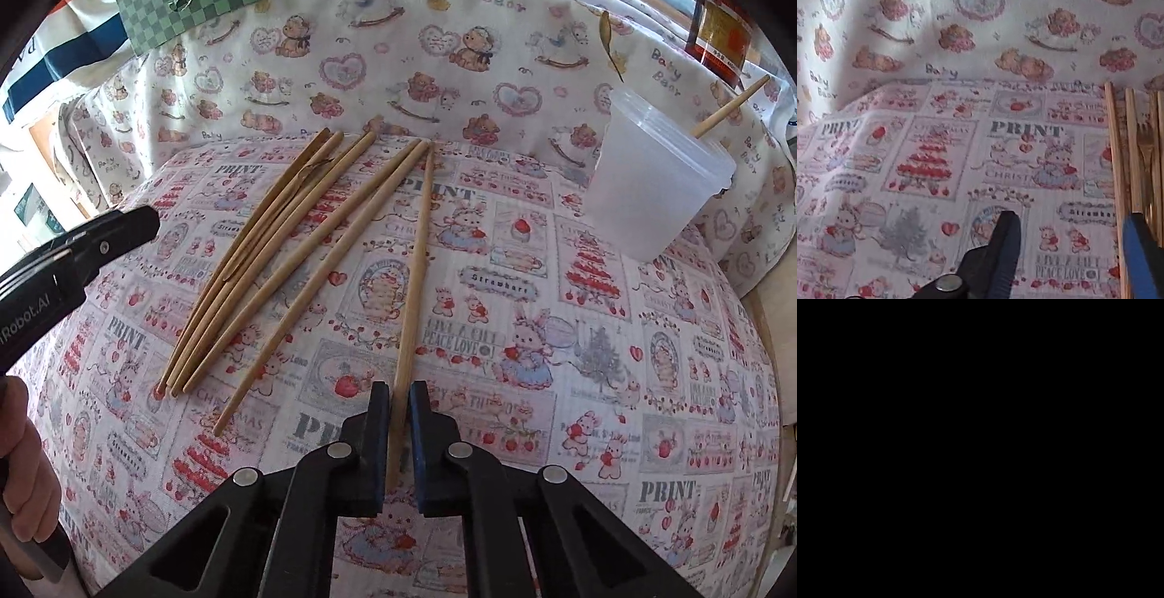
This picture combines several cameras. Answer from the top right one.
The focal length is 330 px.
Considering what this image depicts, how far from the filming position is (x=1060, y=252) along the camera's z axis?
175 mm

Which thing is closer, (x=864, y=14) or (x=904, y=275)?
(x=904, y=275)

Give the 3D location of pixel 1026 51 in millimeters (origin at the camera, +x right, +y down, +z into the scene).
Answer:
(35, -78, 254)

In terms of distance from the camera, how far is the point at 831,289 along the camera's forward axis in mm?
172

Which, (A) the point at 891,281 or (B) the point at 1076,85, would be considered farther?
(B) the point at 1076,85

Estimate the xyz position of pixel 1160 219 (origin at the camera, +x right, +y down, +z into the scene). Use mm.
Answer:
(103, 43, 171)

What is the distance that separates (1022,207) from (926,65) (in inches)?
6.16

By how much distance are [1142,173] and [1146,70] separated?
0.319ft

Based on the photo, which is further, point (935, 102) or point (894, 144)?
point (935, 102)

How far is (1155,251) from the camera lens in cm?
8.3

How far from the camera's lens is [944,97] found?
0.278 meters

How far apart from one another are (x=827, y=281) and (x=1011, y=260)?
0.450 feet

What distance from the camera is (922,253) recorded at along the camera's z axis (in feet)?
0.605

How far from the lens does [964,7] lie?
0.227 m

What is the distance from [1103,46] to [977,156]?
0.127 metres

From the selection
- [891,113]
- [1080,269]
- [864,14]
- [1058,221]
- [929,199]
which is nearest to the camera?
[1080,269]

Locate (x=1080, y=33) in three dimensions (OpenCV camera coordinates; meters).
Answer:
(0.071, -0.086, 0.227)

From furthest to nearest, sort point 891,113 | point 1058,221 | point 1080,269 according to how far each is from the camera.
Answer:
point 891,113, point 1058,221, point 1080,269

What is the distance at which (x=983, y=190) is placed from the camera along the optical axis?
210mm

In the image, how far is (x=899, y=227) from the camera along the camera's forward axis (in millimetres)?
198

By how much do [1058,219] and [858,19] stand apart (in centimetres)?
21.5

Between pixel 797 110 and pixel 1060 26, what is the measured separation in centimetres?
30.9

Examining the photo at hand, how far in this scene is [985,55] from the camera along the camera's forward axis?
26.5 centimetres
